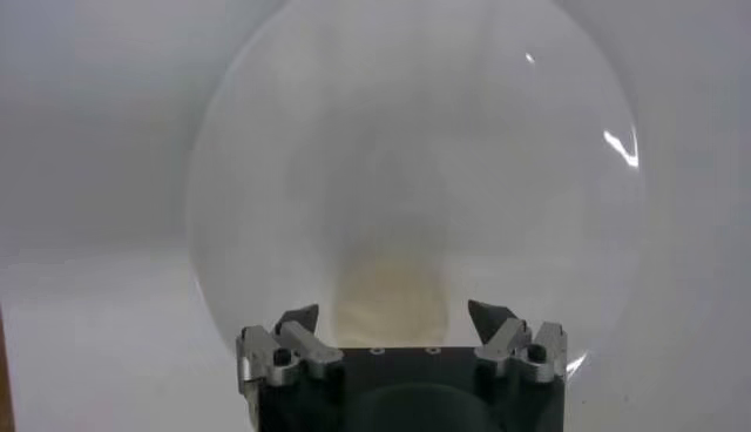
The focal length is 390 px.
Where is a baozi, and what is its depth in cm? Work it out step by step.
Position in the image: (391, 299)
Endpoints: (335, 301), (448, 298)
Span in the image = √((448 - 335)² + (301 - 298)²) = 113 px
Actual span ≈ 8.2 cm
Depth = focal length × actual span / span in the image = 390 × 8.2 / 113 = 28.3 cm
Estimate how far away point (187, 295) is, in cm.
25.0
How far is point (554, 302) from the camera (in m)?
0.30
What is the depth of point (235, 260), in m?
0.24
